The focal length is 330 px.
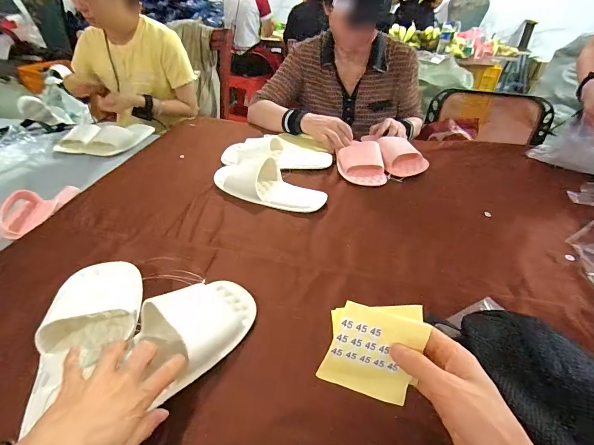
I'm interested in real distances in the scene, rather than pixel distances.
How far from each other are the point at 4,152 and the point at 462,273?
3.909ft

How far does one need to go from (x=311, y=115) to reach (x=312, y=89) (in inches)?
4.95

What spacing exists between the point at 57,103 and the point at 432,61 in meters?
2.106

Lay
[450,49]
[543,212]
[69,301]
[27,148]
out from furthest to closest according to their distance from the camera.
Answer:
1. [450,49]
2. [27,148]
3. [543,212]
4. [69,301]

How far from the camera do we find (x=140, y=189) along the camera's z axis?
668mm

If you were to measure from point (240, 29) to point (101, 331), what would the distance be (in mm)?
2433

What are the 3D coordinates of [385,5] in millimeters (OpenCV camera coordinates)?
(209, -515, 792)

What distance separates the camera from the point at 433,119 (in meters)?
1.408

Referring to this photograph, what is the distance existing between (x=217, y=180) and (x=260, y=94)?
0.433 metres

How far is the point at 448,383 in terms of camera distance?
266 millimetres

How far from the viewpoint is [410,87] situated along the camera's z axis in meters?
1.037

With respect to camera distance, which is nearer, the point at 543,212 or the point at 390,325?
the point at 390,325

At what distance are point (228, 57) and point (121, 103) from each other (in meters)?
0.564

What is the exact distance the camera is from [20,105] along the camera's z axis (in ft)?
4.144

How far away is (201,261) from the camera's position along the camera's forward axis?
51.9cm

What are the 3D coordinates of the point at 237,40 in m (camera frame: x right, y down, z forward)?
(-0.424, -1.288, 2.363)

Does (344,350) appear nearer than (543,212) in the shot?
Yes

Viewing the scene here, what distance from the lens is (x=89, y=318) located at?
1.325 ft

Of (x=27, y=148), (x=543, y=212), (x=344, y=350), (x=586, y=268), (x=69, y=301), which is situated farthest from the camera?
(x=27, y=148)

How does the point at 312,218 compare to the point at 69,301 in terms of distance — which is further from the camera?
the point at 312,218

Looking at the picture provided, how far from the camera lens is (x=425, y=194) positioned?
0.694 m

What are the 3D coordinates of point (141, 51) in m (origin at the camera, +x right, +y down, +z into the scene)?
(-0.520, -0.572, 1.117)

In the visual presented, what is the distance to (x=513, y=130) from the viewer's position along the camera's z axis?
74.27 inches
